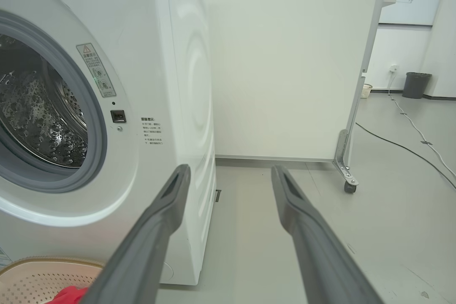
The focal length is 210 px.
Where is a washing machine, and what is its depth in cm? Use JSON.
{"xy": [71, 57], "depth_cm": 29.4}
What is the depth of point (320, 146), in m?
0.976
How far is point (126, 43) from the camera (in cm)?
26.6
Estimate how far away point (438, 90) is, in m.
2.282
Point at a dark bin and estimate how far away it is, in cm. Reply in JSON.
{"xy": [416, 81], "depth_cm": 233.5}
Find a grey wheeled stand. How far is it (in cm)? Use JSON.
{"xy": [343, 142], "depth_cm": 94.7}
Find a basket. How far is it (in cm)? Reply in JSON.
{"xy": [30, 281], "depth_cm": 45.8}
